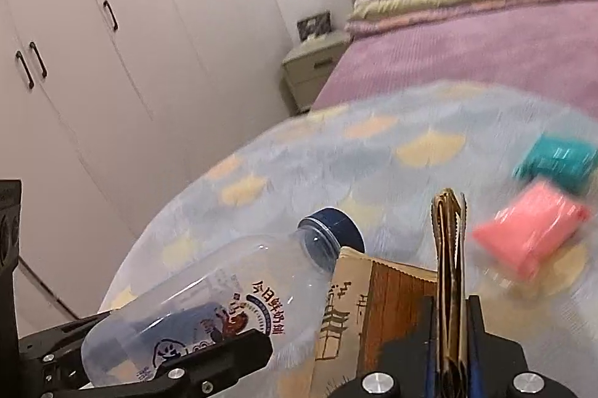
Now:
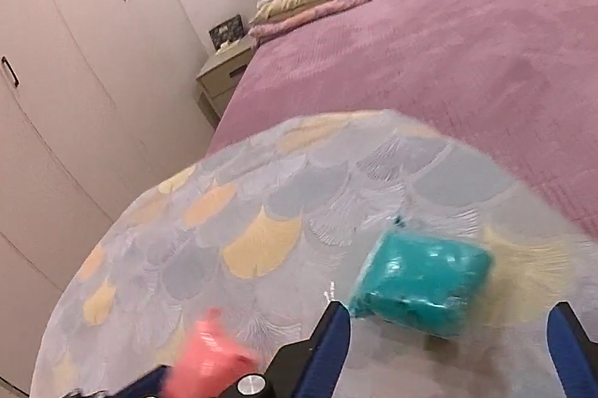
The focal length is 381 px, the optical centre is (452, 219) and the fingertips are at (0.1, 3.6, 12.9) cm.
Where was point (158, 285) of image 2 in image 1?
[322, 173]
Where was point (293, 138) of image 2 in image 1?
[444, 93]
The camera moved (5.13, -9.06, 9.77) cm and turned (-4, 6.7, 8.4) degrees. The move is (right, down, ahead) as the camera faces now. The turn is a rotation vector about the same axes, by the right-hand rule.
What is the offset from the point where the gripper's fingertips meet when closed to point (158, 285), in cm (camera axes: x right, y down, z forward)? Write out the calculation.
Match in image 1: (322, 173)
Lens distortion: too large to triangulate
Estimated depth: about 21.2 cm
Right of the camera: about -21.4 cm
Down from the camera: about 4.8 cm
From the fingertips = (right, down, depth) - fingertips = (-21.4, 4.8, 21.2) - (0.1, 3.6, 12.9) = (-21.5, 1.2, 8.3) cm
Between the fingers? no
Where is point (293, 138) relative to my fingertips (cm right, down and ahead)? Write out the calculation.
Match in image 1: (444, 93)
Lens distortion: too large to triangulate
Estimated depth: about 27.4 cm
Right of the camera: about -12.5 cm
Down from the camera: about -6.4 cm
From the fingertips = (right, down, depth) - fingertips = (-12.5, -6.4, 27.4) - (0.1, 3.6, 12.9) = (-12.6, -10.0, 14.5) cm
Between the fingers? no
